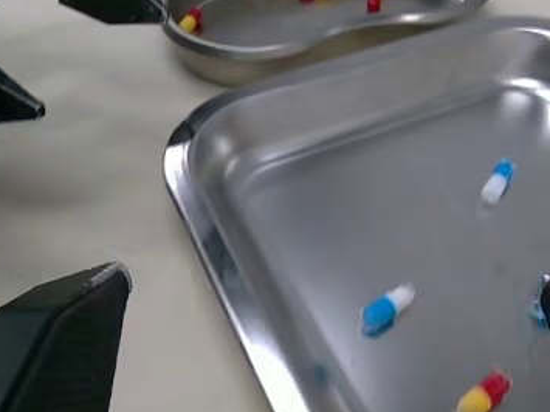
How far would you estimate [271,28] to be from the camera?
338mm

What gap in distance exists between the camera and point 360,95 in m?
0.270

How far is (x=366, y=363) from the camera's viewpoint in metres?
0.194

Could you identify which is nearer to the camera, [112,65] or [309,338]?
[309,338]

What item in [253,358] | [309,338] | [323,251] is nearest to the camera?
[253,358]

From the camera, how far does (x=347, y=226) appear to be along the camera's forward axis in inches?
9.27

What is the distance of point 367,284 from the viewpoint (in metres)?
0.216

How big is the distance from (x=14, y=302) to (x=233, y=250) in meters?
0.122

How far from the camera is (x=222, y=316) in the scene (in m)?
0.210

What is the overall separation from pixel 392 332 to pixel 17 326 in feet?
0.493

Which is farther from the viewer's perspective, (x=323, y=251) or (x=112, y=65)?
(x=112, y=65)

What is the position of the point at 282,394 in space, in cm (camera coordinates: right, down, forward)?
(0.2, 5.1, 16.2)

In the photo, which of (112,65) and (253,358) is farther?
(112,65)

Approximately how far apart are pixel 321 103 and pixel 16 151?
0.457ft

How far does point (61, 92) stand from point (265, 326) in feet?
0.624

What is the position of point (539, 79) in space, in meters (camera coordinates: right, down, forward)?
(0.126, -0.060, 0.287)

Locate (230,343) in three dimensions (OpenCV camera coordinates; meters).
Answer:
(-0.015, 0.046, 0.202)

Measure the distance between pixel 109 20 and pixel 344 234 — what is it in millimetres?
133

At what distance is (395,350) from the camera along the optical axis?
196 mm

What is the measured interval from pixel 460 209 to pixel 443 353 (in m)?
0.067

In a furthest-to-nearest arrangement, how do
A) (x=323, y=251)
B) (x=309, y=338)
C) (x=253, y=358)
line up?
1. (x=323, y=251)
2. (x=309, y=338)
3. (x=253, y=358)

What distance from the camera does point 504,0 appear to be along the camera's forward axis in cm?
35.0

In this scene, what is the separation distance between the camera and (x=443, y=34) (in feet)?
0.916
